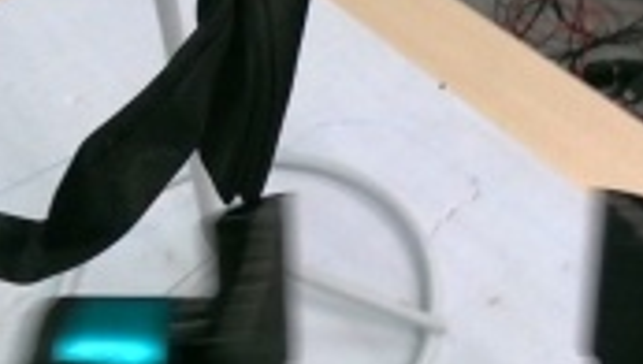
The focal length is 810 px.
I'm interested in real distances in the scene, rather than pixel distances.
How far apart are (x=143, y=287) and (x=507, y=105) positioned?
195 millimetres

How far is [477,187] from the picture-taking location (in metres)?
0.326

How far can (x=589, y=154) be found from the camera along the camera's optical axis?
14.33 inches

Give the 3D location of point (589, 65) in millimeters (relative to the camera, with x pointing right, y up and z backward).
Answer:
(473, 205, -1414)

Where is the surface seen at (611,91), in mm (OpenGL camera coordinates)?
(499, 156, -1375)

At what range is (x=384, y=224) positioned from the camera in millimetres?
313

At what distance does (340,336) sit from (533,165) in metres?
0.115

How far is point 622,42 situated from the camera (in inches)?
57.90

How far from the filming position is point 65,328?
0.259ft

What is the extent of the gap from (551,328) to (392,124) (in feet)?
0.390

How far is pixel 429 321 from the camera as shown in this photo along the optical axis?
277 mm

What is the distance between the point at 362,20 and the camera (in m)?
0.438

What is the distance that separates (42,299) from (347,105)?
15.2 cm

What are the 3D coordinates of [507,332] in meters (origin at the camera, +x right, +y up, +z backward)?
(0.065, -0.053, -0.278)

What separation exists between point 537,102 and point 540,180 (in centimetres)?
7.4

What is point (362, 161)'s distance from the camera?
1.110 ft

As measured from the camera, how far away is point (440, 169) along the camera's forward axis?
0.334 m
